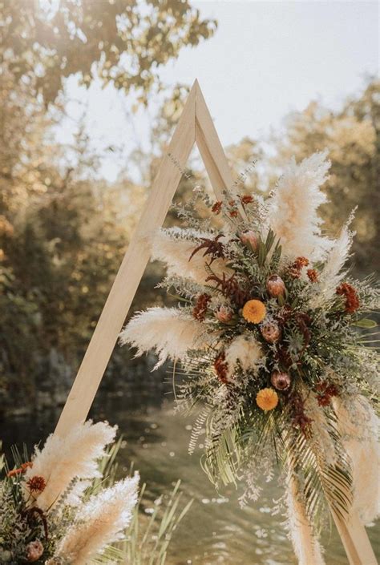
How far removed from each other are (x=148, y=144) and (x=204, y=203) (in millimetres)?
18936

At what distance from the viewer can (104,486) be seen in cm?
502

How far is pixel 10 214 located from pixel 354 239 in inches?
550

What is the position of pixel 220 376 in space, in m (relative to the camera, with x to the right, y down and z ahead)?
(0.11, 0.36, 2.69)

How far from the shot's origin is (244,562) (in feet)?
20.7

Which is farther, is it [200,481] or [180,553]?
[200,481]

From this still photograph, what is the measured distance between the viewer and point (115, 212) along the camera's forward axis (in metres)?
21.6

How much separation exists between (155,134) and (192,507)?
15007 millimetres

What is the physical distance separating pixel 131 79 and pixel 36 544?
10.0ft

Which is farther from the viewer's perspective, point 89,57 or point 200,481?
point 200,481

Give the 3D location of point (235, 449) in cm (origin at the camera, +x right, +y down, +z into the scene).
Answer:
(18, 65, 275)

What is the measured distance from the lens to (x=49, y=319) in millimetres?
17922

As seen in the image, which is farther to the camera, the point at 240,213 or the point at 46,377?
the point at 46,377

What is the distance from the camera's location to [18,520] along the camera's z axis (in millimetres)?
2777

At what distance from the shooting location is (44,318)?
17797mm

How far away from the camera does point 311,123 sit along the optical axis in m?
25.5

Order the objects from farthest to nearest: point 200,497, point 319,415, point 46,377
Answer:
point 46,377
point 200,497
point 319,415

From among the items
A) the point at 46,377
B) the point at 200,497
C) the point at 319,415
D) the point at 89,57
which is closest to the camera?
the point at 319,415

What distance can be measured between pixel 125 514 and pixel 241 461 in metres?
0.50

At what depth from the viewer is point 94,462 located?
2.78 meters

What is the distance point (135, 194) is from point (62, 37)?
18.2 m

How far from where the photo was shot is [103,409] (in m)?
15.3

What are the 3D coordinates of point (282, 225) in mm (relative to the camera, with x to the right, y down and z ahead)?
(361, -222, 2766)
